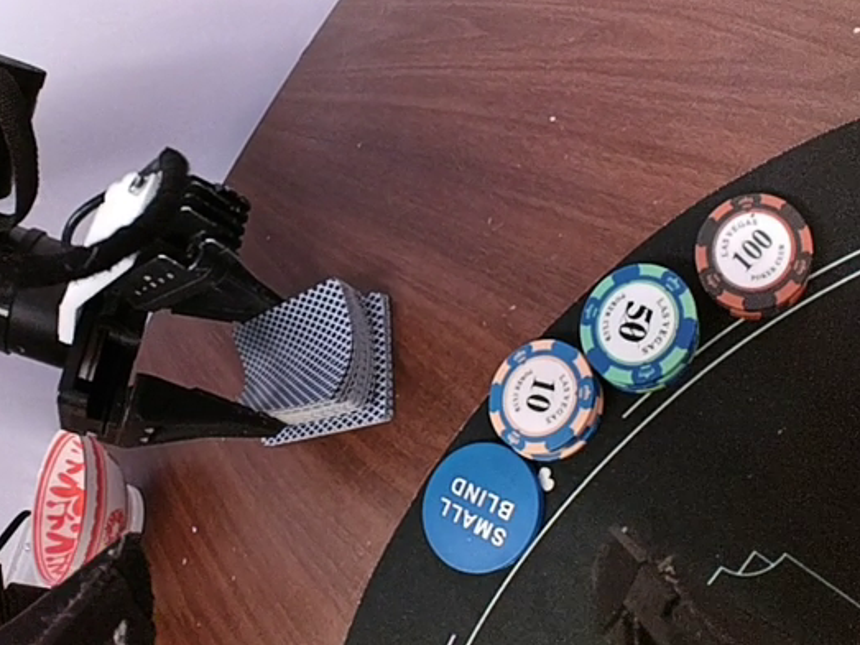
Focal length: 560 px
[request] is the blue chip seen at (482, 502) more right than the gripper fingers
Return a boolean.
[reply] true
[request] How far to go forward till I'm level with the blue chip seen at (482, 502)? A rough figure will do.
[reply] Looks like 3 inches.
